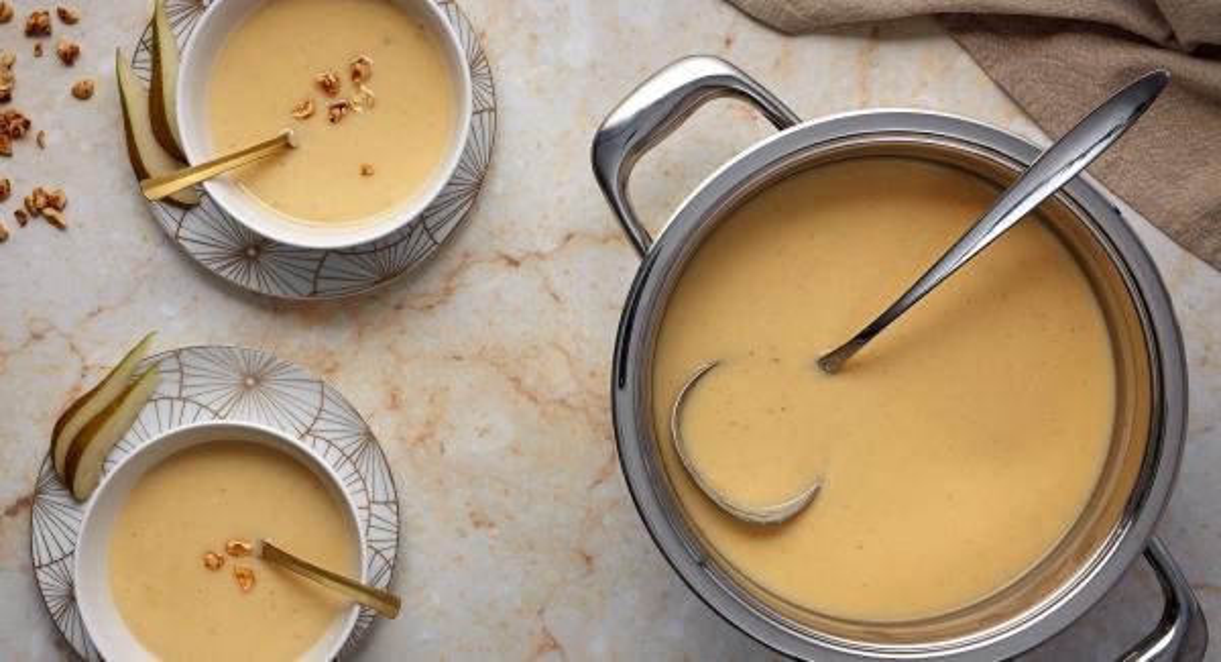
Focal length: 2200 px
Please report the distance between the lens and the gold spoon @ [214, 166].
A) 13.1 in
B) 43.0 in
C) 19.5 in
D) 29.0 in
=> B
Tell me the distance from the viewpoint to the pear slice @ [143, 133].
A) 44.3 in
B) 24.1 in
=> A
Find the distance between the pot handle @ [664, 121] and the camera.
A) 23.7 in
B) 40.4 in
=> B
Give the 3D distance separating the pear slice @ [143, 133] and the pot handle @ [664, 121].
A) 21.6 in
B) 82.7 in
C) 42.3 in
D) 11.1 in
=> D
